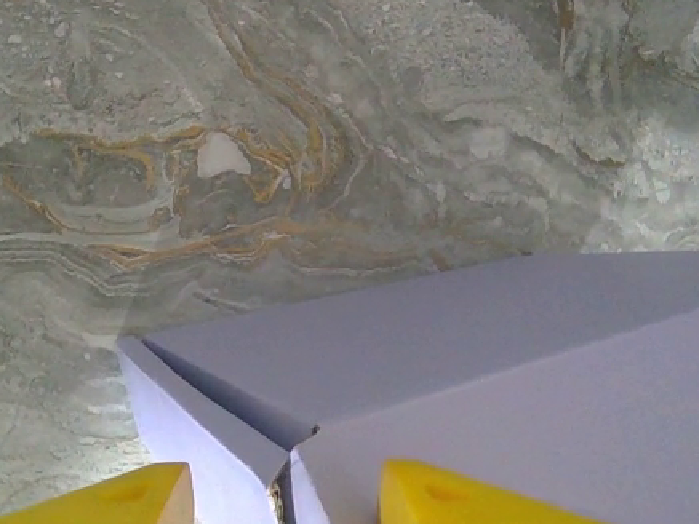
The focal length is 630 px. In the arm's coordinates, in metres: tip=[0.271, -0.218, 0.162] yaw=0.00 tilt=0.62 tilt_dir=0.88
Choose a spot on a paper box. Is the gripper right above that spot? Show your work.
Paper box: at (602, 387)
Going straight down, the gripper lands at: (219, 448)
Gap right in the picture ≈ 0.079 m
Gap up in the picture ≈ 0.008 m
Picture right, in the arm's axes = (cos(yaw), sin(yaw)) = (cos(0.00), sin(0.00)) = (1.000, 0.000)
Picture up, in the arm's axes = (-sin(yaw), cos(yaw)) = (0.000, 1.000)
Move = gap right × picture right + gap up × picture up = 0.079 × (1.000, 0.000) + 0.008 × (0.000, 1.000) = (0.079, 0.008) m
Target = tip + move = (0.271, -0.218) + (0.079, 0.008) = (0.350, -0.210) m
Length of the move = √(0.079² + 0.008²) = 0.079 m
Lined up (within 0.02 m)? 0.079 ≥ 0.02, so no
